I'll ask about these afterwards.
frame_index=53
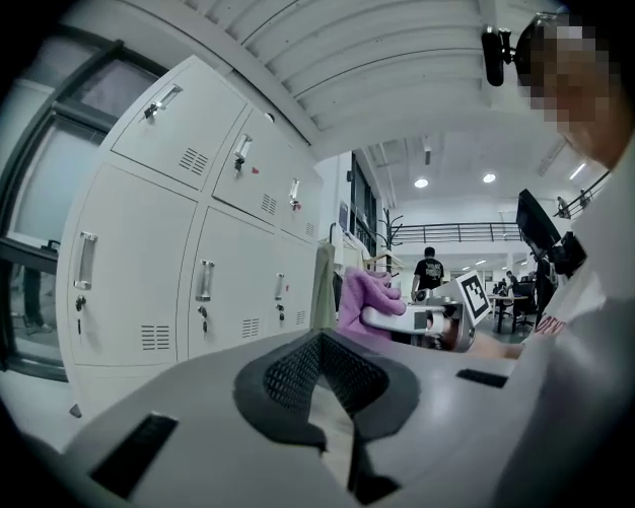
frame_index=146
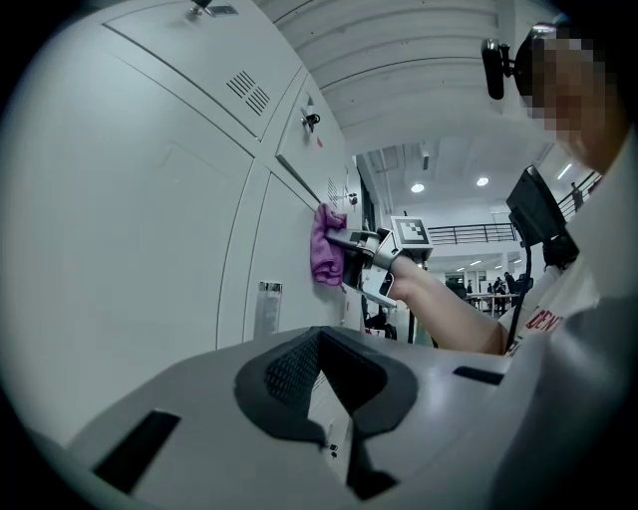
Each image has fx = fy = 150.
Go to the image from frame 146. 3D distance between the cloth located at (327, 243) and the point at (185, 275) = 0.23 m
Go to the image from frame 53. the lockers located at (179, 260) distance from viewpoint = 0.30 m
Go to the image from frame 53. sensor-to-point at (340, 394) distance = 0.08 m
